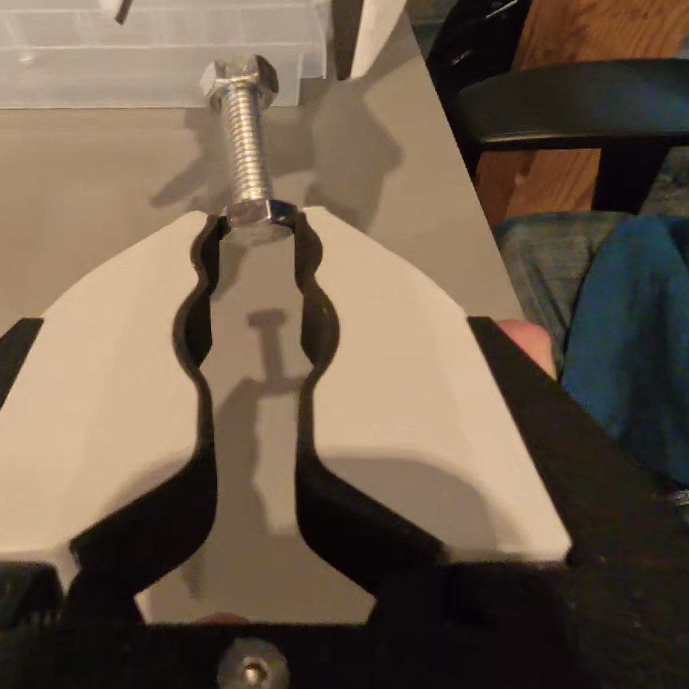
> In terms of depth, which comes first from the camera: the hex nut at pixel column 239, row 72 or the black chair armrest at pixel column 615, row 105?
the hex nut
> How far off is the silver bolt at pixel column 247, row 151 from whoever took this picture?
~130 millimetres
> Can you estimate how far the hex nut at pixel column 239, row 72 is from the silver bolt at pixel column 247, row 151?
~19 millimetres
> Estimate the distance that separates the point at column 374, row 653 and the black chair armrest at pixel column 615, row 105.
~520 millimetres
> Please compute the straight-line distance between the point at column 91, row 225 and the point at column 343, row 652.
~326 millimetres
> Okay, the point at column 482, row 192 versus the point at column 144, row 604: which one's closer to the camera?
the point at column 144, row 604
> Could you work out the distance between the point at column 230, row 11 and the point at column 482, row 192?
~1016 millimetres
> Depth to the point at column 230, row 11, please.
~322 millimetres
